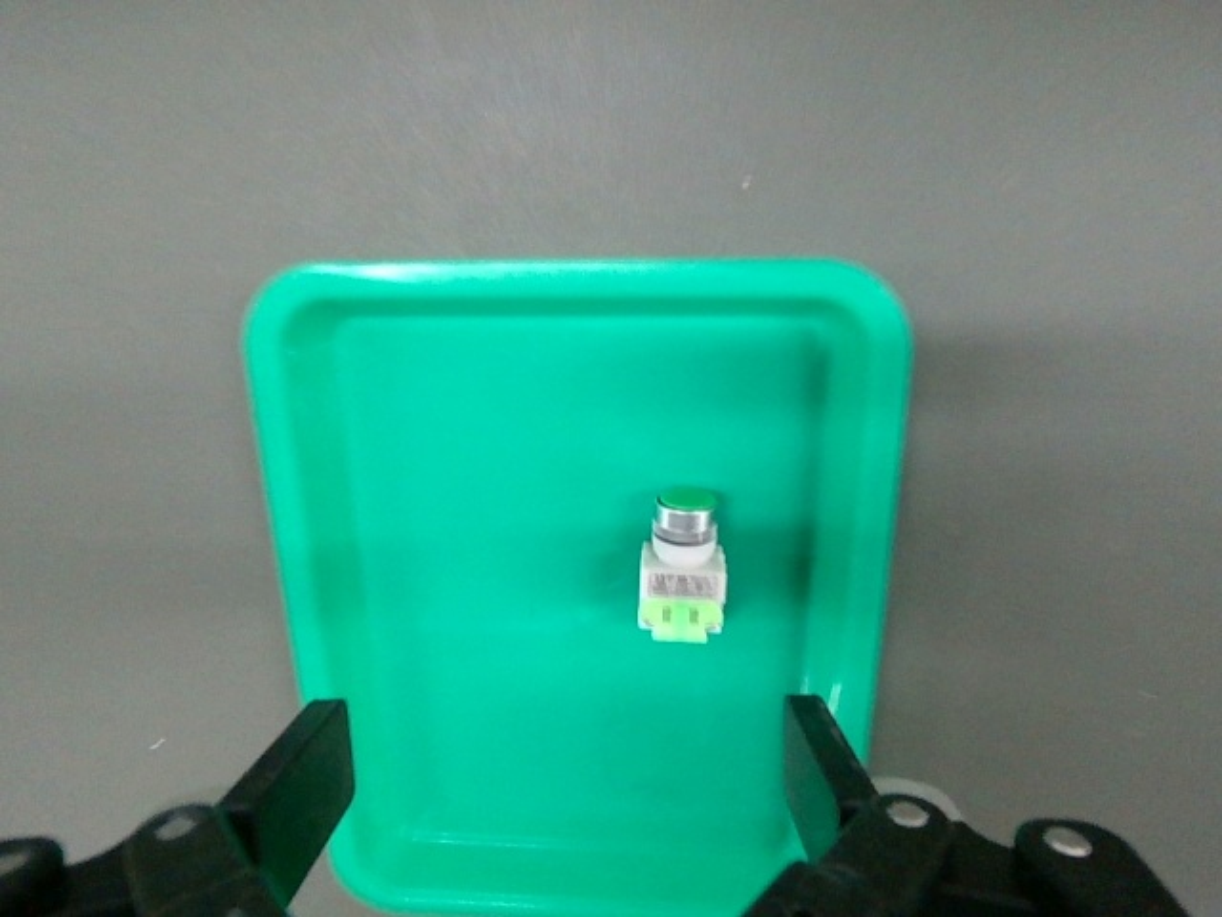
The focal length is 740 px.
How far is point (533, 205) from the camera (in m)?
0.302
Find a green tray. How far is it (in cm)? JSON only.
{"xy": [478, 478], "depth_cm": 33.8}
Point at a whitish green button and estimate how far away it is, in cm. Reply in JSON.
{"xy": [686, 574], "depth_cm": 31.6}
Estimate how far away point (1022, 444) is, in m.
0.317
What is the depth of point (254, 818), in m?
0.114
